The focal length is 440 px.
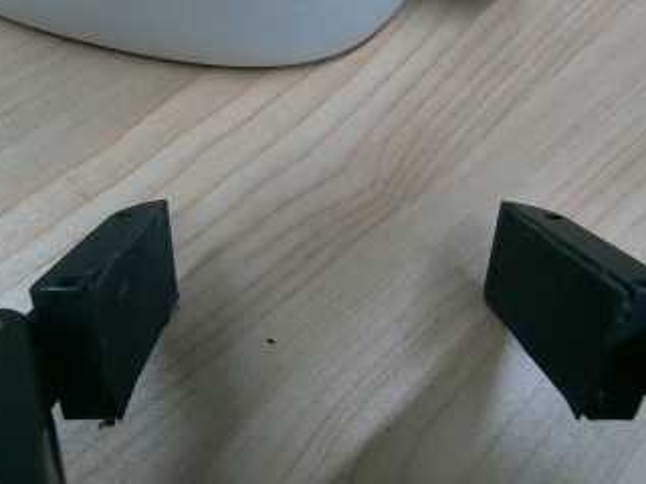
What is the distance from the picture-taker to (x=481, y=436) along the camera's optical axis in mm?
92

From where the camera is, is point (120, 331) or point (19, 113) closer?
point (120, 331)

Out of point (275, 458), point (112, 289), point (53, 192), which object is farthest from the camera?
point (53, 192)

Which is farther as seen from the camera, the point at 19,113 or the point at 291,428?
the point at 19,113

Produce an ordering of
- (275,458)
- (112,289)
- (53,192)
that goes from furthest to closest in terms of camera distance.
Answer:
1. (53,192)
2. (275,458)
3. (112,289)

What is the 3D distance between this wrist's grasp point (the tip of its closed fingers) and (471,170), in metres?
0.045

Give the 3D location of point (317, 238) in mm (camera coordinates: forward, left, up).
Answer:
(109, 1, 1)

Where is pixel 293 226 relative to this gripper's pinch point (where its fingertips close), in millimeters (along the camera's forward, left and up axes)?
(2, 7, -1)

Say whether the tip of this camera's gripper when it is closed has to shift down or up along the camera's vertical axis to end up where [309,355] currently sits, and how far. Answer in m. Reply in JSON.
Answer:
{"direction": "down", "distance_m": 0.030}

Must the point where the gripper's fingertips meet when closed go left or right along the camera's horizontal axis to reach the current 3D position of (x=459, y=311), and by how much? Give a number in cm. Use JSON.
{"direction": "right", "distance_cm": 3.2}

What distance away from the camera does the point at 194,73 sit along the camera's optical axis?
5.09 inches

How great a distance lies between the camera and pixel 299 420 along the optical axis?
0.091 metres

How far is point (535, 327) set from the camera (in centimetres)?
7.9

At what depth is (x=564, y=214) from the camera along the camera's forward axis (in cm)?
11.6

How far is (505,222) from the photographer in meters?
0.086

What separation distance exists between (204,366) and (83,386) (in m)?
0.034

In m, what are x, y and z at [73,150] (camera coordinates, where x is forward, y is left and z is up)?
(0.116, 0.068, 0.025)

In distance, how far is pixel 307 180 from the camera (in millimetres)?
116

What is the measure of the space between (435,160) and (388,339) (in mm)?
52

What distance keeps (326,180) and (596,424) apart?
0.268 feet

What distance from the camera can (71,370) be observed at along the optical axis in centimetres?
6.2

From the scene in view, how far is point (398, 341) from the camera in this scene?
9.9 cm

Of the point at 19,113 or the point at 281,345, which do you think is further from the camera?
the point at 19,113

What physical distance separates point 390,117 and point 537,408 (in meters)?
0.082

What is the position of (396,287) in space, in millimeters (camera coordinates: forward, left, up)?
(105, -17, -11)
